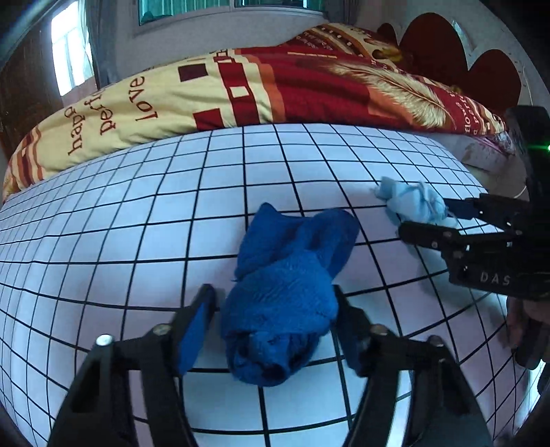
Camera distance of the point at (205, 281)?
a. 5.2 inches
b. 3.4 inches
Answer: a
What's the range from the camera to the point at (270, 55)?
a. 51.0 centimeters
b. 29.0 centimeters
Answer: b
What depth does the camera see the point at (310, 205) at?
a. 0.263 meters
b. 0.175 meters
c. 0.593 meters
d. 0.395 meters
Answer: b
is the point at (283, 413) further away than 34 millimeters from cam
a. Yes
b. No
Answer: a
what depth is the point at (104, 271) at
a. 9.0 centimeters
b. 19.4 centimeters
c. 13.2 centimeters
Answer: c
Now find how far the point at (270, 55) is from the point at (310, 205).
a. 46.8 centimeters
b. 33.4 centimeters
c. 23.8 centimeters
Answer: b
